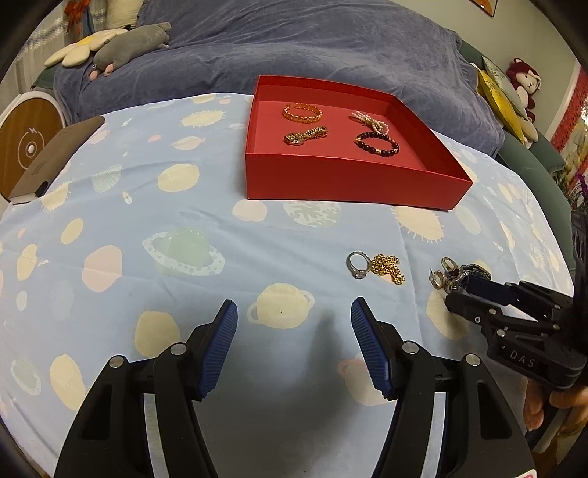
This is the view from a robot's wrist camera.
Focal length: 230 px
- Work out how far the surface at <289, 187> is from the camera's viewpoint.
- 18.8 centimeters
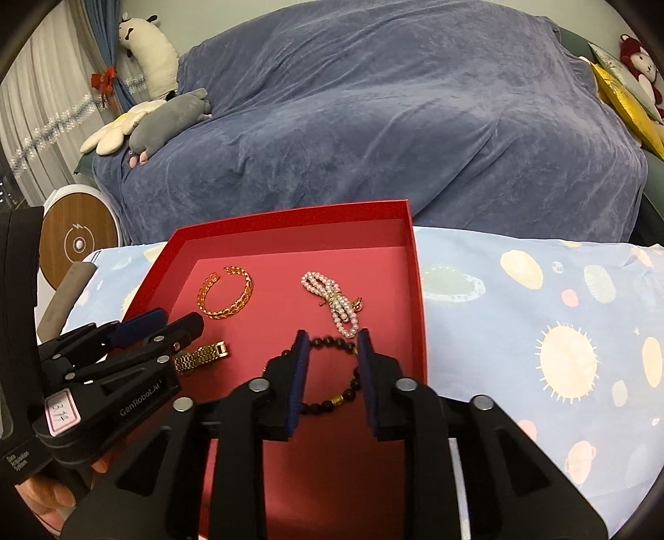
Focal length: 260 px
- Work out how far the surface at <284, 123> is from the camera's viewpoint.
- 60.5 centimeters
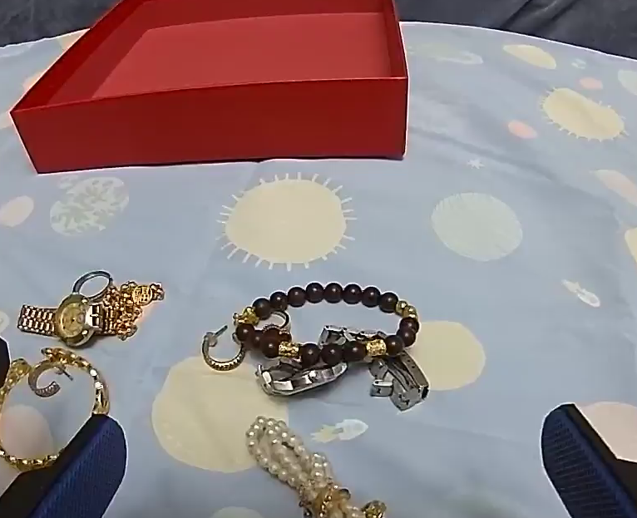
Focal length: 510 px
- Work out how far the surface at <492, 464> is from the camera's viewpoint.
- 16.4 centimeters
